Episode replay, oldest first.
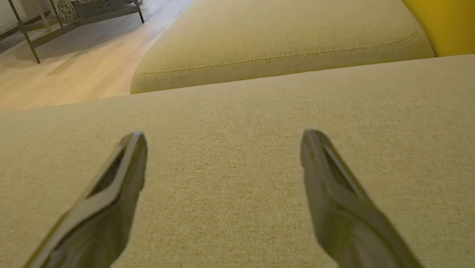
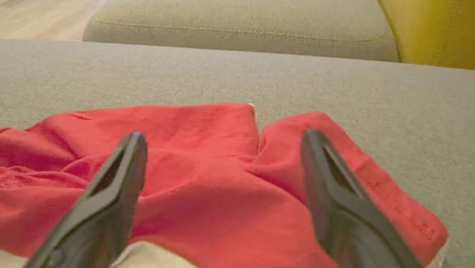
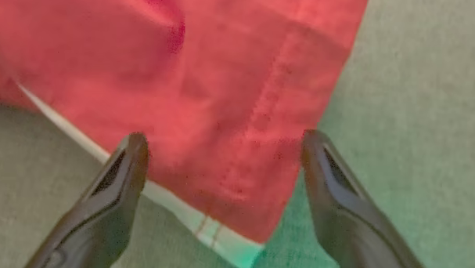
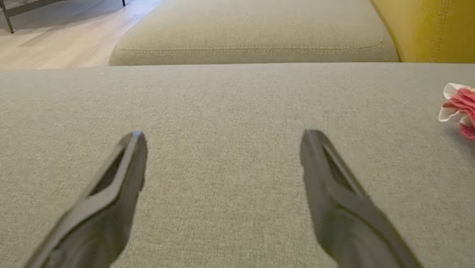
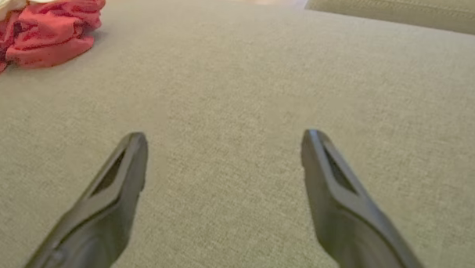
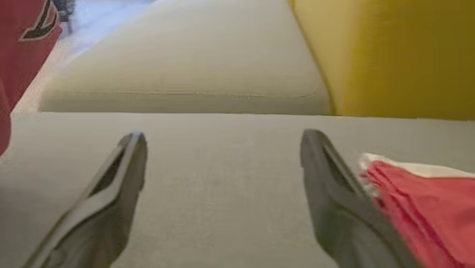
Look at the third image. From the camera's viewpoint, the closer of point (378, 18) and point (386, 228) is point (386, 228).
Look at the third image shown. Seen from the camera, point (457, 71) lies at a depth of 164 mm.
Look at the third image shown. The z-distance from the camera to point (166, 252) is 125 mm.
